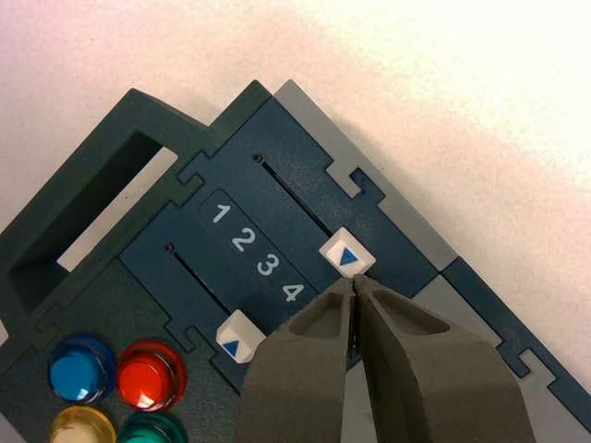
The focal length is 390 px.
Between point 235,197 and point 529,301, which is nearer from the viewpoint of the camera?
point 235,197

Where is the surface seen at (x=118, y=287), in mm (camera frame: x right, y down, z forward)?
(-78, 29, 182)

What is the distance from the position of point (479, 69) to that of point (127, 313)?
231 millimetres

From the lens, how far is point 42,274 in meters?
0.209

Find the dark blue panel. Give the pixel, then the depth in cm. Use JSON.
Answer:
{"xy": [246, 152], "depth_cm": 16.5}

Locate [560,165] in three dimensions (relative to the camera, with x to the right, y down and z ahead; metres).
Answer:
(0.158, -0.033, 0.220)

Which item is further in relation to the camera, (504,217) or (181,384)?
(504,217)

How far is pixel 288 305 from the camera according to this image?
0.545ft

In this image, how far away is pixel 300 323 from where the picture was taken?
0.095 m

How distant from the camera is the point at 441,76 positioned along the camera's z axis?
230mm

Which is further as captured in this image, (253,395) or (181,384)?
(181,384)

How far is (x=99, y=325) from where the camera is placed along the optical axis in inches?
7.29

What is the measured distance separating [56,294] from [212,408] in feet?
0.288

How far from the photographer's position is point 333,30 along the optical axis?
0.241 metres

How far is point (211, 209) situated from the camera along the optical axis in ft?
0.558

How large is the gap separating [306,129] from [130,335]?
120mm

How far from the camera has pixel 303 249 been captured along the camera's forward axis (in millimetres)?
163

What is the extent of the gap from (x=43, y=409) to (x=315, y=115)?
0.607 ft
